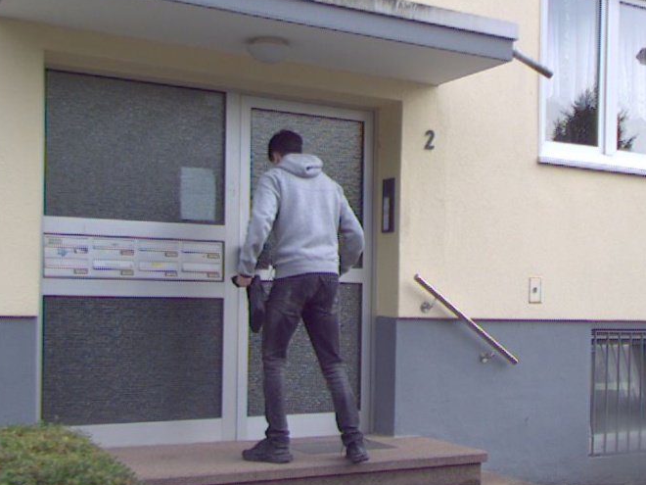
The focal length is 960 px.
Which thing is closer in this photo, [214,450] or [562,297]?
[214,450]

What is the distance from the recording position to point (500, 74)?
6.51 m

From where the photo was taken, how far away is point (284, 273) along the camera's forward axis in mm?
4995

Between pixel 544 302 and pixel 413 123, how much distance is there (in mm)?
1549

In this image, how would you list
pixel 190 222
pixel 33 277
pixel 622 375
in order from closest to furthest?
1. pixel 33 277
2. pixel 190 222
3. pixel 622 375

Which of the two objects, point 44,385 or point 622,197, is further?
point 622,197

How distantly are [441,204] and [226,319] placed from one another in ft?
5.20

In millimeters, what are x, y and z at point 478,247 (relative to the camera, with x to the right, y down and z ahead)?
(1038, 33, 6391)

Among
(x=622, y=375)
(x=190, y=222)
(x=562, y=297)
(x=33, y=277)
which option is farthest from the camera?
(x=622, y=375)

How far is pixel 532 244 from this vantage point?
6.64 metres

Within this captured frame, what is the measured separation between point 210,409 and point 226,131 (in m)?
1.60

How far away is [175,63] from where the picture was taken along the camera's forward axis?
5467 millimetres

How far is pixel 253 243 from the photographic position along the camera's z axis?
491cm

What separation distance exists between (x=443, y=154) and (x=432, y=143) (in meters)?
0.12

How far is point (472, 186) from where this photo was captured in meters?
6.39

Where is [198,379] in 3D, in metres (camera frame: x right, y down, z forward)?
(-0.74, 0.79, 5.76)

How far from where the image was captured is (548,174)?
22.0 ft

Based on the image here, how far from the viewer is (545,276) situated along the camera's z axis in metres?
6.69

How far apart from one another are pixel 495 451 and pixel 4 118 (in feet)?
12.1

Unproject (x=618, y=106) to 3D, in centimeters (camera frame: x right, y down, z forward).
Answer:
(232, -102, 754)

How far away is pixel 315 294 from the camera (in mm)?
5024

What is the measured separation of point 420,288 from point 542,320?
3.63 feet

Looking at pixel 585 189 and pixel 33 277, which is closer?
pixel 33 277
